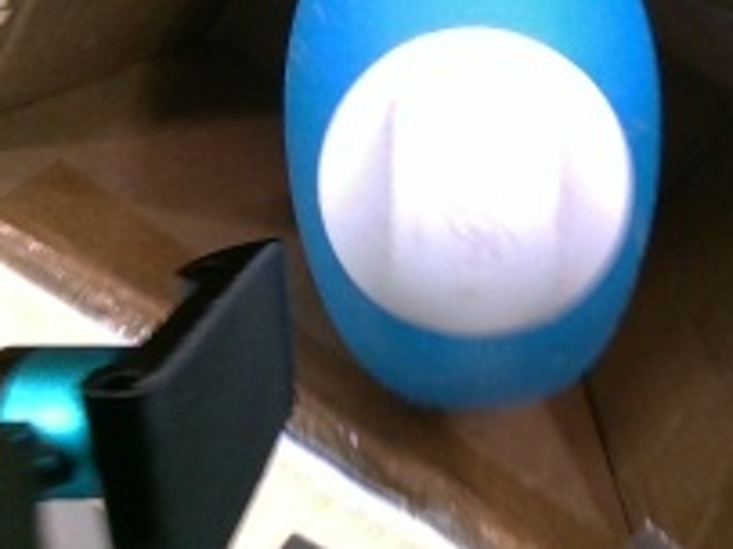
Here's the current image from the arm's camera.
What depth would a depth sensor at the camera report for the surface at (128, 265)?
13.1 cm
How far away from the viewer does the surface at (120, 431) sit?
7.0 cm
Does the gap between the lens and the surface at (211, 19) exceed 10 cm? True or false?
True
